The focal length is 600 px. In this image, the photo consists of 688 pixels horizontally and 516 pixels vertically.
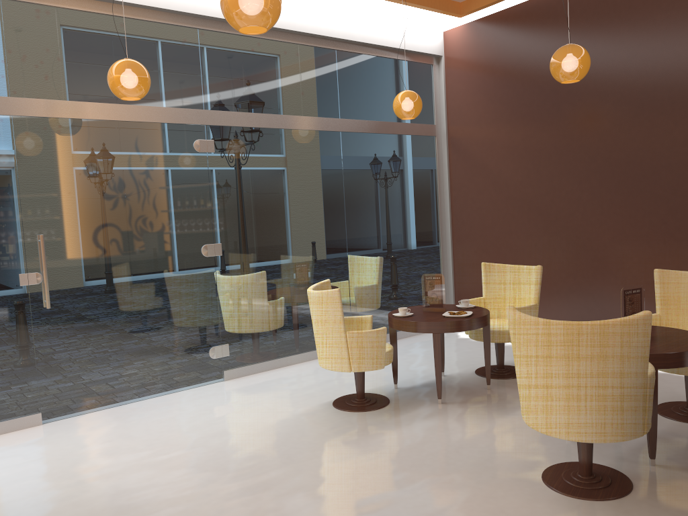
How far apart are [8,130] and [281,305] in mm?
2952

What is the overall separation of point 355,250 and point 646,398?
4163mm

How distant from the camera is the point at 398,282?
23.9 feet

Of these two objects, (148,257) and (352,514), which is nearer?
(352,514)

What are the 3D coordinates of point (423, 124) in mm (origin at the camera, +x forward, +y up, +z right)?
(7484, 1675, 1000)

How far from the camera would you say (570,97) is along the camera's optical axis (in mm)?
6248

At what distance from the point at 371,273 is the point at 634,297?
354 cm

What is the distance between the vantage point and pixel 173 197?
552cm

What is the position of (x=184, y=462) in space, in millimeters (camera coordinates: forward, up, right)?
(3951, -1357, -1058)

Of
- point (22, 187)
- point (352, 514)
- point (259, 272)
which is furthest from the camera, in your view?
point (259, 272)

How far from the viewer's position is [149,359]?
5.42 m

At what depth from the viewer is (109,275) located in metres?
5.19

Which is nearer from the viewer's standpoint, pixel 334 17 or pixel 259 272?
pixel 259 272

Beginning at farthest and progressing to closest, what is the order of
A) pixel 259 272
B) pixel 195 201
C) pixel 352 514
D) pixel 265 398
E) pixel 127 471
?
pixel 259 272 → pixel 195 201 → pixel 265 398 → pixel 127 471 → pixel 352 514

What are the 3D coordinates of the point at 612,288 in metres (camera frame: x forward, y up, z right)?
(6.04, -0.31, 2.72)

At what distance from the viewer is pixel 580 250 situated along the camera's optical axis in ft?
20.7

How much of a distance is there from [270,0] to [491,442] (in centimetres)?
303

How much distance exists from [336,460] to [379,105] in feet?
14.7

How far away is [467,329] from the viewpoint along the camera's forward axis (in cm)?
479

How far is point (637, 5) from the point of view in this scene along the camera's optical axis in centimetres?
557

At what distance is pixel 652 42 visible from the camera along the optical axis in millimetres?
5484

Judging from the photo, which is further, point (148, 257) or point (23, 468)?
point (148, 257)

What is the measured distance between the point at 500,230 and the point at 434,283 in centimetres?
228
